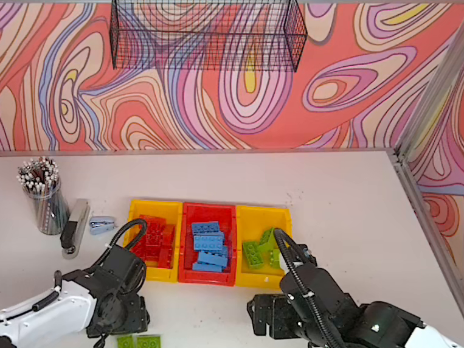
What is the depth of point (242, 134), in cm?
125.7
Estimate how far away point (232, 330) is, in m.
0.915
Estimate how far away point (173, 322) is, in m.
0.925
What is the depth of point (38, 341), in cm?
54.0
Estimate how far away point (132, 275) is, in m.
0.755
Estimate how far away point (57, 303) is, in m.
0.579
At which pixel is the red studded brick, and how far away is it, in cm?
(166, 255), 98.8 cm
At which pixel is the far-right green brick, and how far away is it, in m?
(253, 251), 1.013 m
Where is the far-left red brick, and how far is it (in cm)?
(164, 237), 99.6 cm
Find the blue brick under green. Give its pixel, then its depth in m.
(214, 246), 0.998 m
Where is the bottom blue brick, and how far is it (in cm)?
(211, 260), 97.5 cm
